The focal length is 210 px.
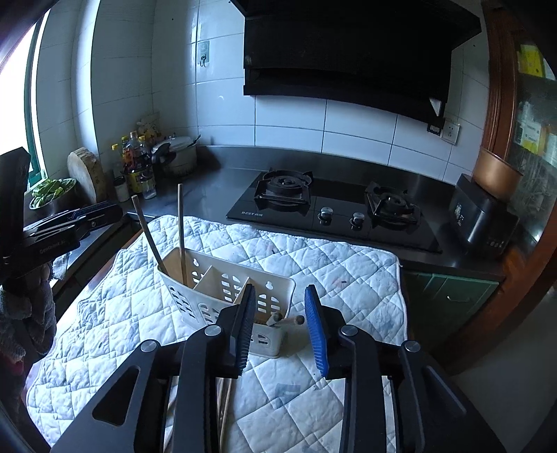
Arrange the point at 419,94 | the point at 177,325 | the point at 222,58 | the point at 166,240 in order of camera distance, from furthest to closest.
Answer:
the point at 222,58 → the point at 419,94 → the point at 166,240 → the point at 177,325

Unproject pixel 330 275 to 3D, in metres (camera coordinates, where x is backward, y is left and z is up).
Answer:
(-0.467, -0.118, -0.086)

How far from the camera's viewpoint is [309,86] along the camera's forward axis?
0.724 m

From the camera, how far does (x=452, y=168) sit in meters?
0.779

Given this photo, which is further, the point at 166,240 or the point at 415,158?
the point at 415,158

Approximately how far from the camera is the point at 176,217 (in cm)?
63.9

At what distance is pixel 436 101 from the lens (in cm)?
59.1

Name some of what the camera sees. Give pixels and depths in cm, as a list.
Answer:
- caddy (223, 289): 33.3 cm

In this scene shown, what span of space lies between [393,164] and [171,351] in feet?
3.560

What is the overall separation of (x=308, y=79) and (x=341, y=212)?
573mm

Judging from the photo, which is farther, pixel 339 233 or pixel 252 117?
pixel 252 117

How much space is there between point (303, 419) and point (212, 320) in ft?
0.679

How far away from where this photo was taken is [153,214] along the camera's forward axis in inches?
27.85

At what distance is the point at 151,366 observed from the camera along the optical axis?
2.12 inches

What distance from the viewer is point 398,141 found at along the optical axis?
2.657ft

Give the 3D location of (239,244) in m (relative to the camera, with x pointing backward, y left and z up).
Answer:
(-0.547, 0.098, -0.018)

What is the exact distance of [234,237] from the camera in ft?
1.860

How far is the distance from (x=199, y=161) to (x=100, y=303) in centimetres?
91.8
